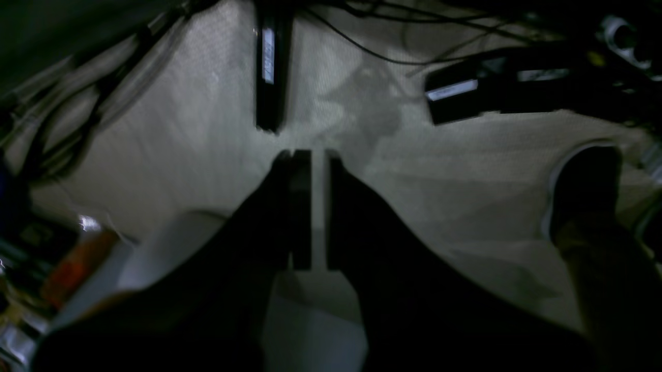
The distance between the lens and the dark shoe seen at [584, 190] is 54.8 centimetres.
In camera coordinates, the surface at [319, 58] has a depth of 54.4 centimetres.
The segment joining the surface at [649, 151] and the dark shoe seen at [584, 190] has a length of 12.0 centimetres.
